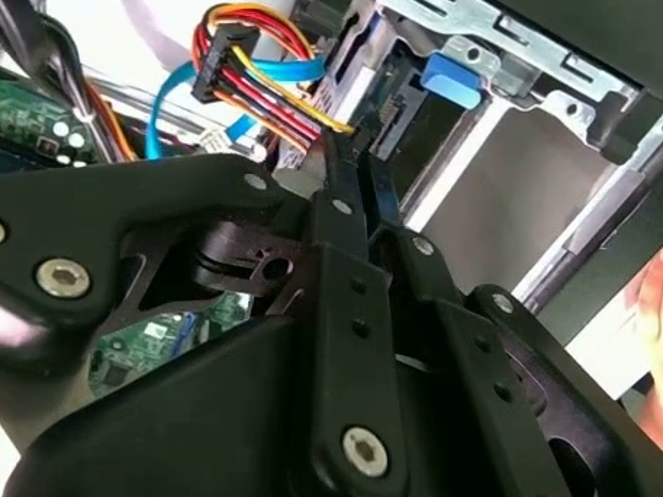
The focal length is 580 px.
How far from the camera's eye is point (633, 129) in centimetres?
16.2

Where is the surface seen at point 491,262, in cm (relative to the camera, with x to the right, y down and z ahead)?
(6.9, 0.6, 25.2)

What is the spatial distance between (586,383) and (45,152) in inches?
11.50

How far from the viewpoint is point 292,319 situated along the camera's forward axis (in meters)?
0.091

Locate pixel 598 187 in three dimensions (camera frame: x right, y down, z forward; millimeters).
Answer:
(82, -19, 180)

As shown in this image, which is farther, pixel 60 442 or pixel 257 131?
pixel 257 131

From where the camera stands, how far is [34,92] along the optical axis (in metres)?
0.294

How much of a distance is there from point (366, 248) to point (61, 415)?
0.065 metres

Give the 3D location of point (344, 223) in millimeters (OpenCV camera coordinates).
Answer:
(3, -5, 120)

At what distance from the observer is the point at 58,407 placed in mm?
68

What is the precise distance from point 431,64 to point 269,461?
0.122 metres

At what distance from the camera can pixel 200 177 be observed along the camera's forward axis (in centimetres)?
10.4

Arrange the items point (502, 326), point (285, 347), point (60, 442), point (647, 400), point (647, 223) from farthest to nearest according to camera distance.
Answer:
point (647, 400) > point (647, 223) > point (502, 326) > point (285, 347) > point (60, 442)

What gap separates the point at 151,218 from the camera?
0.089 m

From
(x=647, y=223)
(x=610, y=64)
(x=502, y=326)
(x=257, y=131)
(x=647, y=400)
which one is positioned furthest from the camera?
(x=647, y=400)

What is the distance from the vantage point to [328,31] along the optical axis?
0.452 feet

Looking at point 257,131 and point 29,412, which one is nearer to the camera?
point 29,412

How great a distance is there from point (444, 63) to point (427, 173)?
0.125ft

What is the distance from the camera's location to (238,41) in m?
0.161

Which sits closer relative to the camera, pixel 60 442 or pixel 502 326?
pixel 60 442

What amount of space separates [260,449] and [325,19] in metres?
0.105

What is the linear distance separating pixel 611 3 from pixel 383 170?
0.068 m

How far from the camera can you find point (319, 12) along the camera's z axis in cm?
13.6
